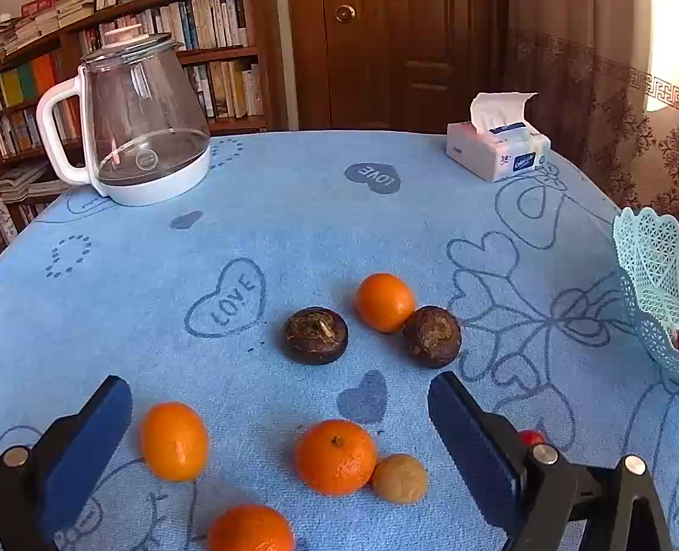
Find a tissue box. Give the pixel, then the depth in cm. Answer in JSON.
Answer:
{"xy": [498, 151], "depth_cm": 39.1}

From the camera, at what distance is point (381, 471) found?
0.160 metres

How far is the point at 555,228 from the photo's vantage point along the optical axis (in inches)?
13.61

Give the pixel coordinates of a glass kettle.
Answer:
(139, 127)

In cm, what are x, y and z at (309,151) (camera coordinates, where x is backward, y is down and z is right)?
(-46.5, -16.2, -3.6)

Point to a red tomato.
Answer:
(532,437)

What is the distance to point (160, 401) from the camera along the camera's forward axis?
0.200 m

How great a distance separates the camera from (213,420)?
0.639 ft

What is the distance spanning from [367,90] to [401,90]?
129 mm

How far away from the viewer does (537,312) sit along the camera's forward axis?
262 mm

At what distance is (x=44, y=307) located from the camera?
0.791 ft

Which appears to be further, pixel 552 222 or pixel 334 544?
pixel 552 222

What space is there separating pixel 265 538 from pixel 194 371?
0.410ft

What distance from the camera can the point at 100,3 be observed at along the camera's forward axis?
2.839 feet

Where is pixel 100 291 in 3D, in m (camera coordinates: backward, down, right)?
(-0.263, 0.014, -0.198)

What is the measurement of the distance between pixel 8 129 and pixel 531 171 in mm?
2115

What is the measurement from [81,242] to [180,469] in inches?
10.82

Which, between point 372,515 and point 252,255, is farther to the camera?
point 252,255

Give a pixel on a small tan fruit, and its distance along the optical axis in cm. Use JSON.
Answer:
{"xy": [399, 477], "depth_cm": 15.6}

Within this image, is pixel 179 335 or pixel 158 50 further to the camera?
pixel 158 50

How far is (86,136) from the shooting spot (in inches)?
12.85
